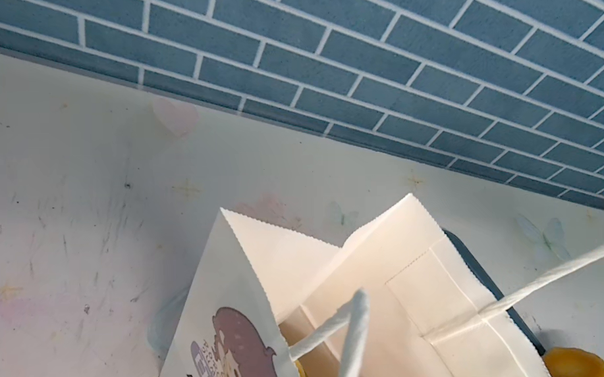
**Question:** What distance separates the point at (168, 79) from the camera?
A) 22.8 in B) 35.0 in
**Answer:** A

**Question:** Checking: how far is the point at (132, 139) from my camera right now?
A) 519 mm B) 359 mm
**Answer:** A

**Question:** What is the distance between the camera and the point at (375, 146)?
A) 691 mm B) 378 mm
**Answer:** A

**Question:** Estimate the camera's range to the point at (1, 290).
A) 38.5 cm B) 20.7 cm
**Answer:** A

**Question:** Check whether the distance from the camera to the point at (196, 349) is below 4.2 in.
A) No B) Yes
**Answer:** A

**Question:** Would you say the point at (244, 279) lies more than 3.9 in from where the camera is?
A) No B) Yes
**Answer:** B

